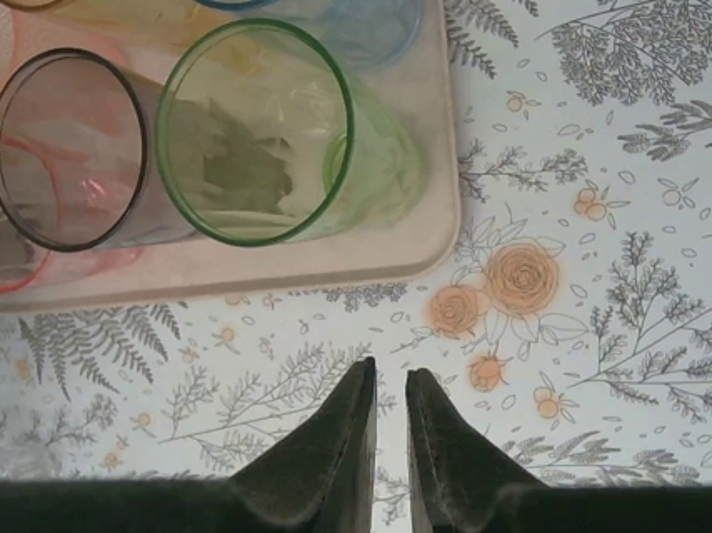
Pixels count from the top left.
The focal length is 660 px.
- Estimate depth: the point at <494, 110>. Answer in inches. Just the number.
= 13.9
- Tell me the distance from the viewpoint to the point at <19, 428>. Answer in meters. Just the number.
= 0.485
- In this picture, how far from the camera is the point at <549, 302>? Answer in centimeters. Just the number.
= 34.4
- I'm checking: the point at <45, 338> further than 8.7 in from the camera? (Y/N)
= Y
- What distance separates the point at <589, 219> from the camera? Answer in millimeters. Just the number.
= 336
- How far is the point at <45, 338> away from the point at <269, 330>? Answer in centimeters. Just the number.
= 17.9
